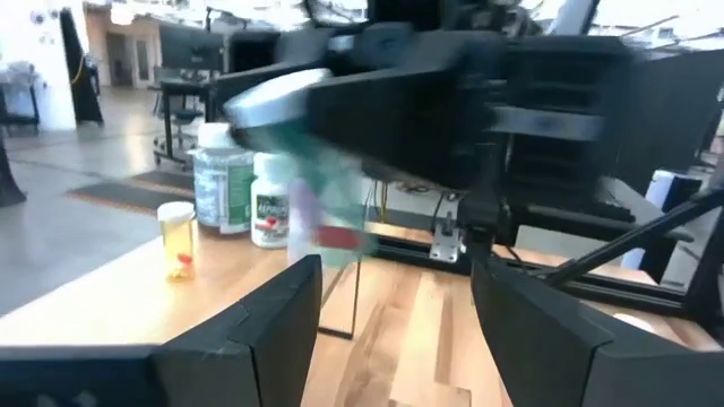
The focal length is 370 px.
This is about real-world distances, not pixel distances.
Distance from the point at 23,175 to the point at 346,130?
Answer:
4.496 metres
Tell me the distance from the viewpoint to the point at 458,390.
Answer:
0.412 metres
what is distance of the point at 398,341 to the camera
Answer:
0.480 metres
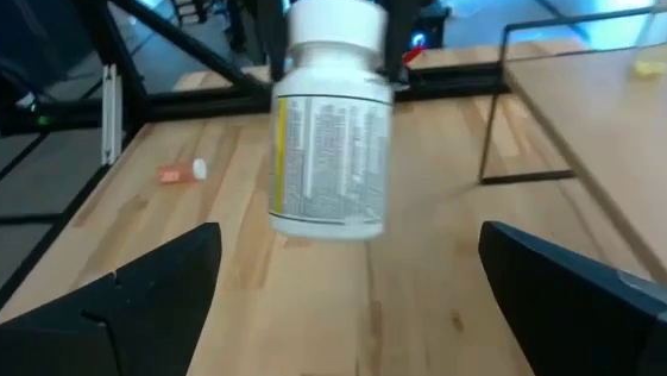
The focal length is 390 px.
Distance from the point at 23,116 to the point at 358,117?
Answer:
0.766 metres
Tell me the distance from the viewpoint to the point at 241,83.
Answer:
0.589 metres
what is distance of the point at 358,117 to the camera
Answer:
0.144 metres
